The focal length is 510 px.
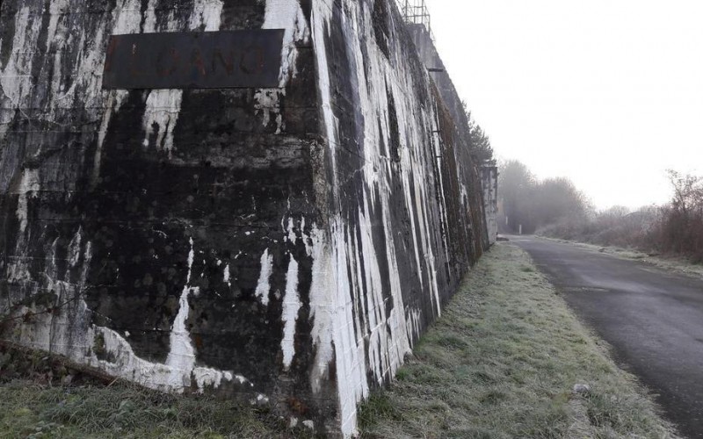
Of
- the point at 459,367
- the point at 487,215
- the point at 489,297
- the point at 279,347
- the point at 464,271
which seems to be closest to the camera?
the point at 279,347

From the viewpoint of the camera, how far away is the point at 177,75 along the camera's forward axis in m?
4.20

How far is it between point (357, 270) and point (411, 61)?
5.92 m

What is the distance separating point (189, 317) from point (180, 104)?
5.61 feet

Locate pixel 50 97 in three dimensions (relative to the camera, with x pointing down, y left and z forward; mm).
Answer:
(-1060, 2620, 4477)

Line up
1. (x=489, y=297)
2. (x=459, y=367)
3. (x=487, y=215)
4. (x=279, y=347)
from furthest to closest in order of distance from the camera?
(x=487, y=215), (x=489, y=297), (x=459, y=367), (x=279, y=347)

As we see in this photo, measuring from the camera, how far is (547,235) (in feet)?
170

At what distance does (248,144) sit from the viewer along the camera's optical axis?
3.98 m

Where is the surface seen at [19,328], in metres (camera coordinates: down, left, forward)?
(0.89, 2.71, 4.20)

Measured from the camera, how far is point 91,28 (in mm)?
4469

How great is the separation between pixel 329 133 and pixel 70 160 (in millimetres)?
2228

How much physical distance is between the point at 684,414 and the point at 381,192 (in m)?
3.63

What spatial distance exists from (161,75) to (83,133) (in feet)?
2.78

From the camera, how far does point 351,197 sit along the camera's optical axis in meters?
4.44

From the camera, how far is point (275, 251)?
3803 millimetres

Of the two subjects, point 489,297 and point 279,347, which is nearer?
point 279,347

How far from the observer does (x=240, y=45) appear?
13.4ft

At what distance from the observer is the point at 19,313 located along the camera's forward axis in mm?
4227

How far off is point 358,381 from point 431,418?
2.17 ft

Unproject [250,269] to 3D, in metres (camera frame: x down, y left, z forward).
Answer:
(0.38, 0.76, 3.84)

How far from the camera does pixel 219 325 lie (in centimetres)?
381

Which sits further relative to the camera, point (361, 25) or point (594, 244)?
point (594, 244)

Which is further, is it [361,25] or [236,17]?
[361,25]
